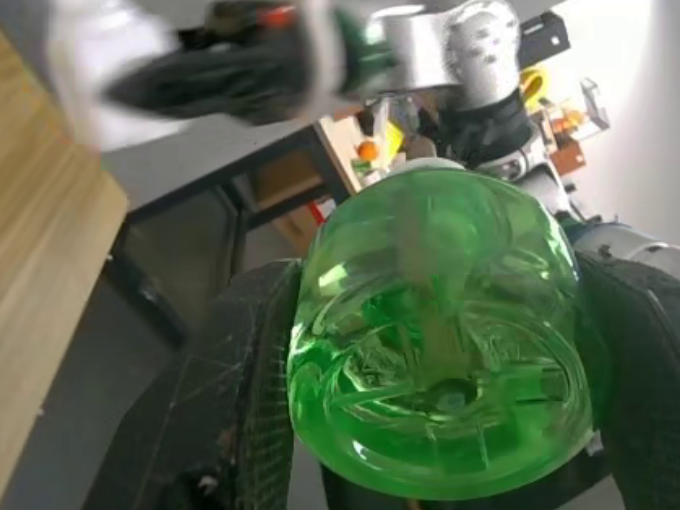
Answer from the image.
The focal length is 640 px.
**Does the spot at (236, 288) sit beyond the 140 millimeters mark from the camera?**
nope

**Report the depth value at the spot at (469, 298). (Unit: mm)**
about 84 millimeters

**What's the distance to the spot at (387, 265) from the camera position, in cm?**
about 8.8 centimeters

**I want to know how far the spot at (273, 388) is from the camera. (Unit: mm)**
about 80 millimeters

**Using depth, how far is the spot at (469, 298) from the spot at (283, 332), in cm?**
about 2.6 centimeters

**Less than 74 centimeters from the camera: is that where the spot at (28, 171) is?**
yep

